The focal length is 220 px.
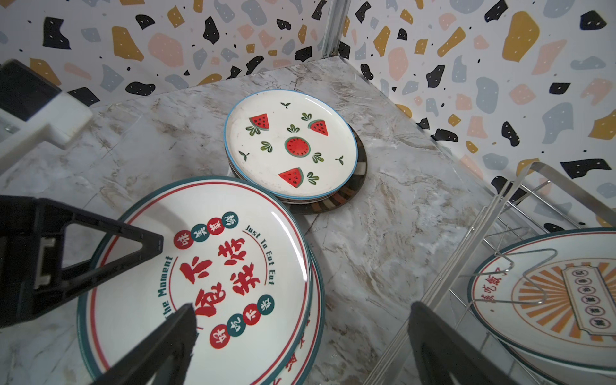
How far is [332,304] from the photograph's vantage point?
25.8 cm

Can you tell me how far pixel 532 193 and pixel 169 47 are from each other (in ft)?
2.335

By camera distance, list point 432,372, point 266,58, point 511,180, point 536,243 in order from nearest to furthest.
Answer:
point 432,372, point 536,243, point 511,180, point 266,58

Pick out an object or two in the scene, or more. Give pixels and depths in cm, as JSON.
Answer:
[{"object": "red-lettered plate", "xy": [206, 286], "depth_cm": 22.0}]

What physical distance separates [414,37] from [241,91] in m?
0.375

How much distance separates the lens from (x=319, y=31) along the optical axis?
0.574 meters

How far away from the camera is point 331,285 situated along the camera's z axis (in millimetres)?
270

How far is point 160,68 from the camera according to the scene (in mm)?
429

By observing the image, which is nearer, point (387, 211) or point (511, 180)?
point (387, 211)

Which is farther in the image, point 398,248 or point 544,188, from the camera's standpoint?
point 544,188

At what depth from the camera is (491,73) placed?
37.5 cm

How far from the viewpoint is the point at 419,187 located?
0.383 metres

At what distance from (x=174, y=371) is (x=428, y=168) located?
45.1 cm

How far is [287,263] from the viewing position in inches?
9.40

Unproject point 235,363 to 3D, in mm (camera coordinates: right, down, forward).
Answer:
(-61, 144, 193)

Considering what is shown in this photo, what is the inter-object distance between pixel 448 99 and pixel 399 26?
0.592 feet

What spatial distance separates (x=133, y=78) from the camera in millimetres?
415

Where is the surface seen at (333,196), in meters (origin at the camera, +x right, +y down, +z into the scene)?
(0.043, 0.007, 0.313)
